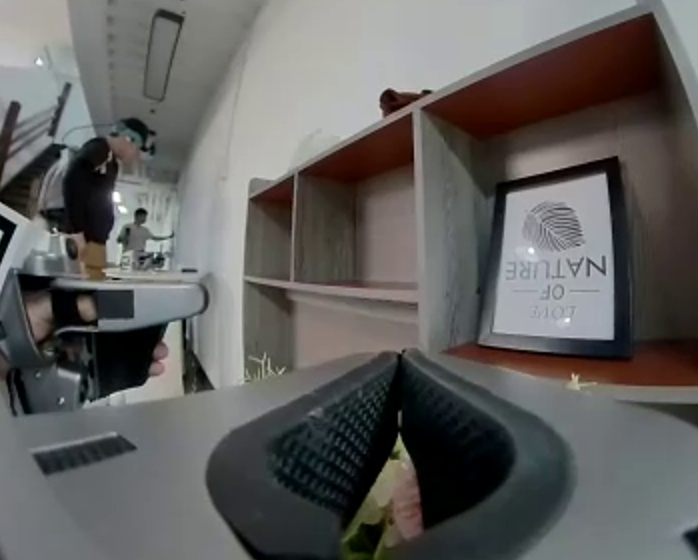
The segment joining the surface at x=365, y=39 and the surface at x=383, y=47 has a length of 112 millimeters.
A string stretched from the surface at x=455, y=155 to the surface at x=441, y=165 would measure 34 millimeters.
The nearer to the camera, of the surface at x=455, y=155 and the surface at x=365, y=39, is the surface at x=455, y=155.
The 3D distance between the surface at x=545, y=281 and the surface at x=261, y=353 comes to 809 millimeters.
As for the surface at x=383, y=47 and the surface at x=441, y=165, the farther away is the surface at x=383, y=47.
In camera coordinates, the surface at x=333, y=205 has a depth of 596 millimeters.
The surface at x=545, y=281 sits 271 millimeters from the camera.
